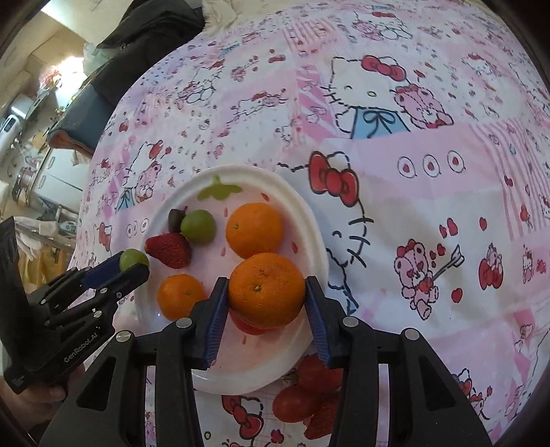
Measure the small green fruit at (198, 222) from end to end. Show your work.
Real span ≈ 3.4 cm
Edge pixels: (198, 209), (198, 245)
Apparent span = 245 - 209 = 36 px
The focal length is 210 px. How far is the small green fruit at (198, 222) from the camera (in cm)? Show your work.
Depth = focal length × real span / apparent span = 210 × 3.4 / 36 = 19.8 cm
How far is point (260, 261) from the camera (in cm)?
11.1
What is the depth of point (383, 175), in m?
0.127
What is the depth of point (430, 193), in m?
0.109
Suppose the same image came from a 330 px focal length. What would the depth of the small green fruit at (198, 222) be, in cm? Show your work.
Depth = focal length × real span / apparent span = 330 × 3.4 / 36 = 31.2 cm
